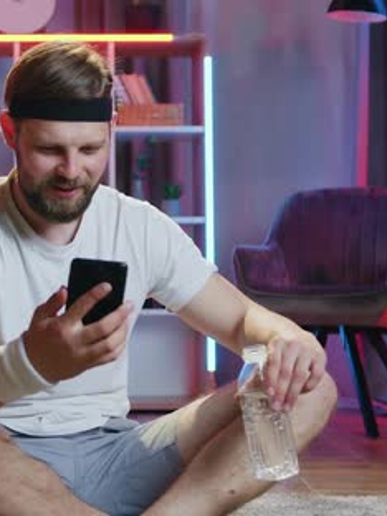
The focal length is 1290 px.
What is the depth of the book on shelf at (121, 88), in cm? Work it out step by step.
Opposite edges: (114, 74), (125, 104)
Actual size ≈ 12.8 cm
Size in pixels = sqrt((125 - 114)^2 + (104 - 74)^2) = 32 px
Distance = focal length * actual size / size in pixels = 1290 * 12.8 / 32 = 516.0 cm
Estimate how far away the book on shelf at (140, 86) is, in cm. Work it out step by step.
Opposite edges: (120, 75), (156, 101)
Actual size ≈ 18.1 cm
Size in pixels = sqrt((156 - 120)^2 + (101 - 75)^2) = 44 px
Distance = focal length * actual size / size in pixels = 1290 * 18.1 / 44 = 530.7 cm
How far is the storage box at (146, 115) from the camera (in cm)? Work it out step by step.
Opposite edges: (117, 114), (184, 114)
Actual size ≈ 26.8 cm
Size in pixels = 184 - 117 = 67 px
Distance = focal length * actual size / size in pixels = 1290 * 26.8 / 67 = 516.0 cm
